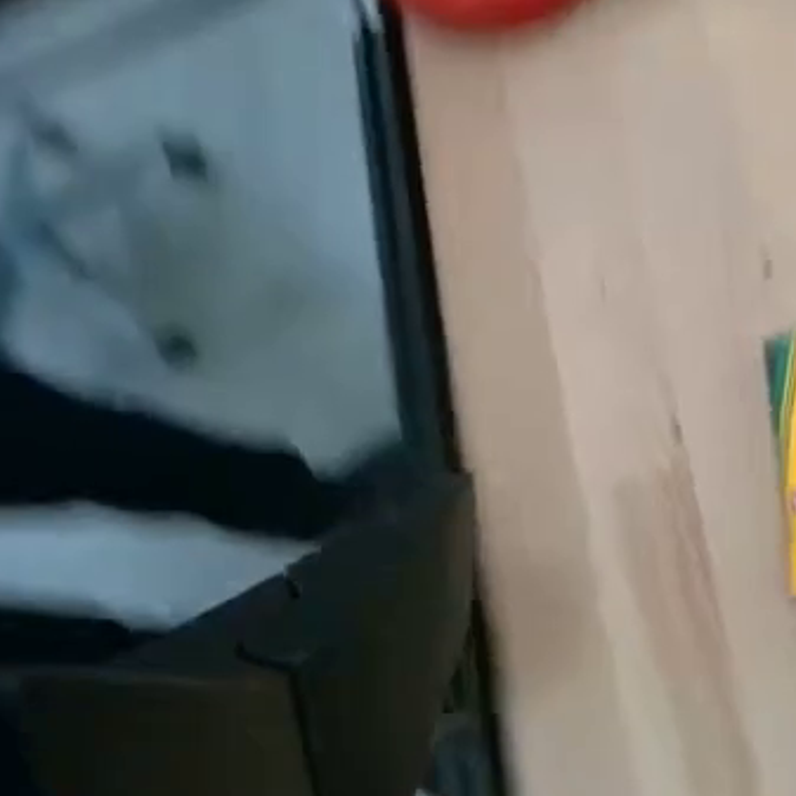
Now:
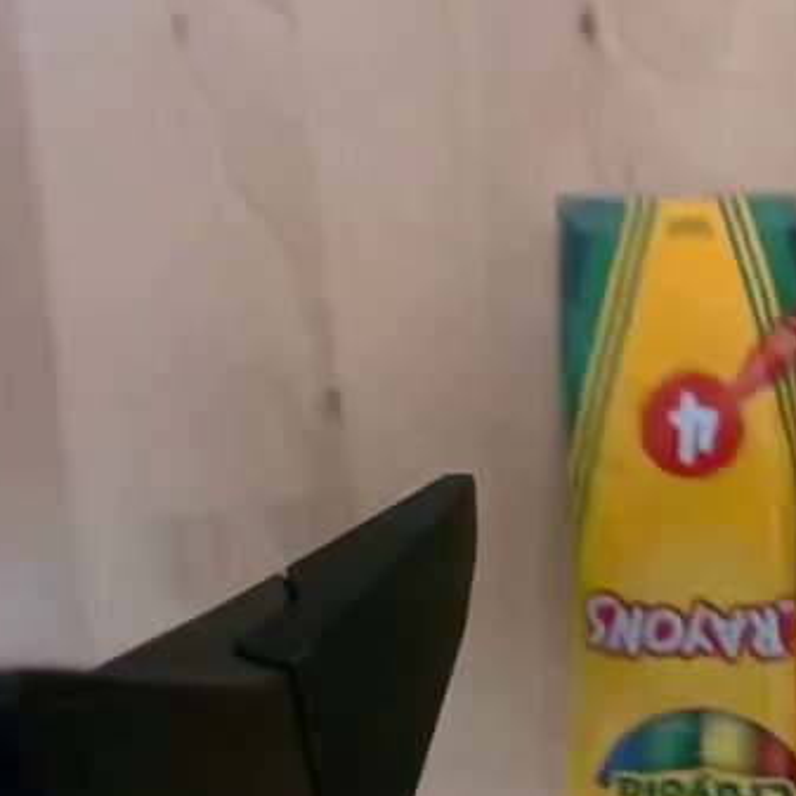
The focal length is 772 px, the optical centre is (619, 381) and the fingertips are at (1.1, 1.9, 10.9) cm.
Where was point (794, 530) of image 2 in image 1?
out of view
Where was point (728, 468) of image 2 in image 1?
out of view
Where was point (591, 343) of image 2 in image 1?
[782, 393]
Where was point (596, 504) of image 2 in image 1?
[790, 453]
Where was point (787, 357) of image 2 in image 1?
out of view
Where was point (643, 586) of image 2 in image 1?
out of view
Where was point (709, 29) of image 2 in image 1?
out of view
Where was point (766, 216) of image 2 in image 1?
out of view
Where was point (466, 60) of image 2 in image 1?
[719, 288]
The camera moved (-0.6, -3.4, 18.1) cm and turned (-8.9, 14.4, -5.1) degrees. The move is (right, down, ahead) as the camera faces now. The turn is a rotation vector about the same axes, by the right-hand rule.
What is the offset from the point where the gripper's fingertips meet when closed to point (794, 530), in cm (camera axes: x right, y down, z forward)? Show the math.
Match in image 1: out of view, so can't triangulate
Depth by eye ~ 10.6 cm
Right of the camera = (x - centre x) * depth / focal length = (794 - 619) * 10.6 / 772 = 2.4 cm
Down from the camera = (y - centre y) * depth / focal length = (530 - 381) * 10.6 / 772 = 2.0 cm
Offset = (right, down, depth) - fingertips = (2.4, 2.0, 10.6) - (1.1, 1.9, 10.9) = (1.3, 0.1, -0.3) cm
If I closed now, would that point be between the fingertips? yes
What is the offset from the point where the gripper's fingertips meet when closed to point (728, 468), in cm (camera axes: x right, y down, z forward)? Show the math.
Match in image 1: out of view, so can't triangulate
Depth by eye ~ 10.5 cm
Right of the camera = (x - centre x) * depth / focal length = (728 - 619) * 10.5 / 772 = 1.5 cm
Down from the camera = (y - centre y) * depth / focal length = (468 - 381) * 10.5 / 772 = 1.2 cm
Offset = (right, down, depth) - fingertips = (1.5, 1.2, 10.5) - (1.1, 1.9, 10.9) = (0.4, -0.7, -0.4) cm
If I closed now, would that point be between the fingertips? yes
